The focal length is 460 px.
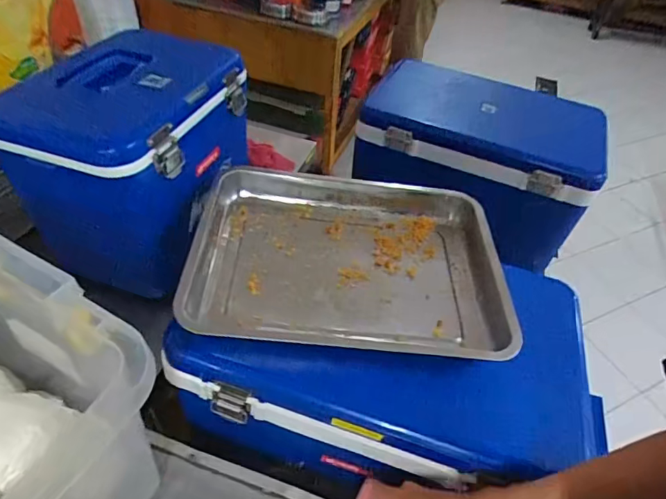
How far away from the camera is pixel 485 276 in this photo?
0.641 m

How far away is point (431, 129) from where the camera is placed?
915 mm

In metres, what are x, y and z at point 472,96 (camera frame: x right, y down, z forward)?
(0.304, -0.335, 1.010)

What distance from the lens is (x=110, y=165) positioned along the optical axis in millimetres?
515

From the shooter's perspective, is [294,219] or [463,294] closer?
[463,294]

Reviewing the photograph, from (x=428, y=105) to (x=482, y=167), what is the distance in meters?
0.228

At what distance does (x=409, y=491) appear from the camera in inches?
18.91

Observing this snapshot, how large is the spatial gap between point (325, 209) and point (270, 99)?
1210mm

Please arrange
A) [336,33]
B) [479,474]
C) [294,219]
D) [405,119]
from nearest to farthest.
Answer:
[479,474] → [294,219] → [405,119] → [336,33]

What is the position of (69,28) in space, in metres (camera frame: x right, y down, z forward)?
(-0.428, -0.359, 0.748)

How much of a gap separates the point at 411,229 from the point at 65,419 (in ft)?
1.602

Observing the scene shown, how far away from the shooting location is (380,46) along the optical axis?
7.594ft

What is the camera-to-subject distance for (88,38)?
78.0 centimetres

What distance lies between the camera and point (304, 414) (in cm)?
51.2

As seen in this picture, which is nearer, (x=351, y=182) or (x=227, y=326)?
(x=227, y=326)

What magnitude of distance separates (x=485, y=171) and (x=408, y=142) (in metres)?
0.163

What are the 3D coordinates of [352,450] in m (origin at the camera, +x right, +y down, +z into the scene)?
(0.022, 0.229, 0.524)

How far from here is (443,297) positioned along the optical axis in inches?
24.20

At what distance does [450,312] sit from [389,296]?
0.081 metres

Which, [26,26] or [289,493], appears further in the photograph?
[26,26]

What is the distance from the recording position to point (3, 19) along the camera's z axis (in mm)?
626

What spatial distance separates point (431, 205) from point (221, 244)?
317mm

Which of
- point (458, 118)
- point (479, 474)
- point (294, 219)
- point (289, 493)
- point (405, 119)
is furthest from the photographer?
point (458, 118)
